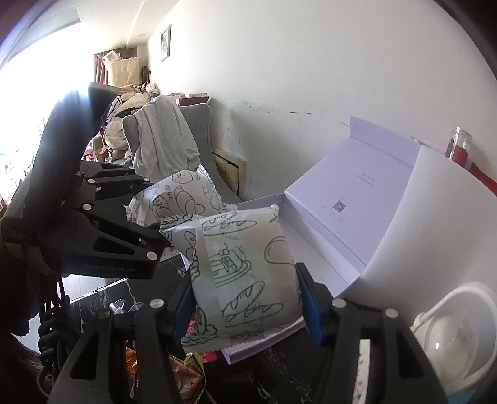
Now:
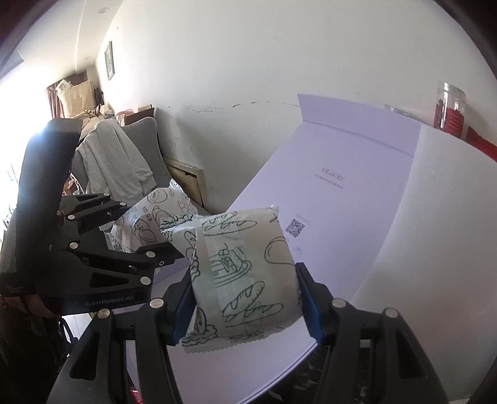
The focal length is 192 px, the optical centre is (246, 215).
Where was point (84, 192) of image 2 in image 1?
[130, 156]
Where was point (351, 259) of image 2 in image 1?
[376, 231]
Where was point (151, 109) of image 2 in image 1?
[205, 98]
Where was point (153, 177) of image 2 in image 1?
[199, 158]
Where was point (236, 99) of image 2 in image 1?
[294, 107]
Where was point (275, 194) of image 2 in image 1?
[326, 183]
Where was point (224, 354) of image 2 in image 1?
hidden
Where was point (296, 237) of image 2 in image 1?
[340, 212]
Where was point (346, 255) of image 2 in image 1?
[372, 228]
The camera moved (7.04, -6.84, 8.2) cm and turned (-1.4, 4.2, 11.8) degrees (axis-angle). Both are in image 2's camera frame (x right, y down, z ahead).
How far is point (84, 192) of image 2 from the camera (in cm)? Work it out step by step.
In image 1: (130, 156)
Lens distortion: too large to triangulate
Depth ≈ 54.5 cm
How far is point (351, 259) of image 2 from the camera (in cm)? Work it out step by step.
In image 1: (376, 231)
Lens distortion: too large to triangulate
Depth ≈ 18.0 cm
